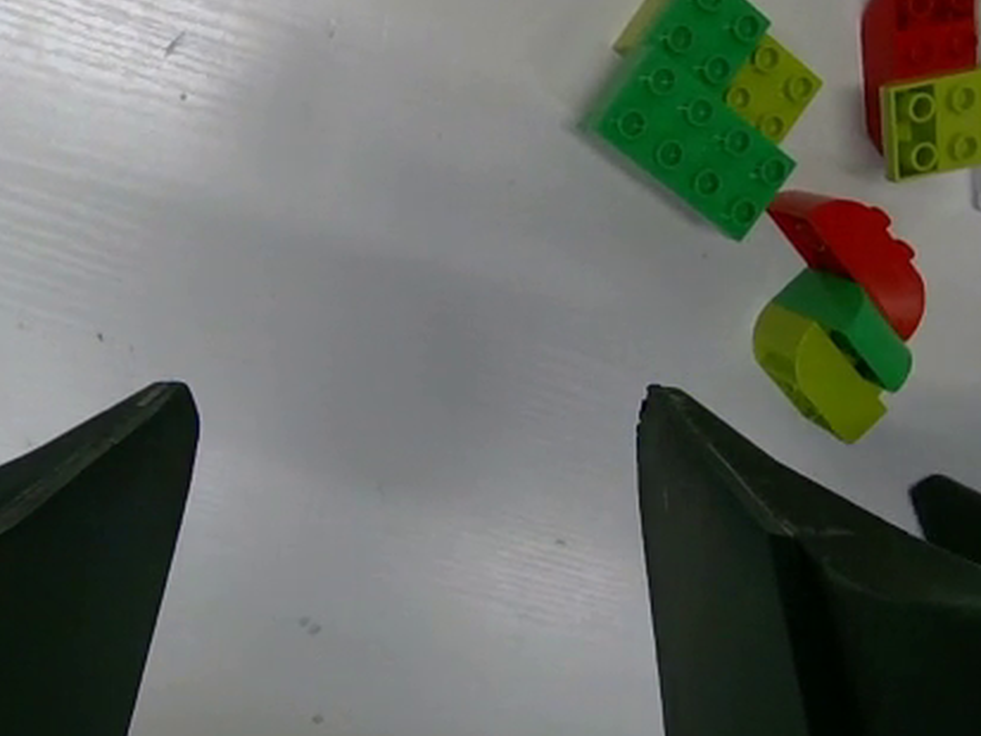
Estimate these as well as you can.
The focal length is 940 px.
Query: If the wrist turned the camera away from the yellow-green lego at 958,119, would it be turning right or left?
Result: Left
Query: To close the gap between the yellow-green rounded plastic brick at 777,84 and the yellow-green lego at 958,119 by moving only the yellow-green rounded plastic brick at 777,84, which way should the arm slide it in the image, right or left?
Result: Right
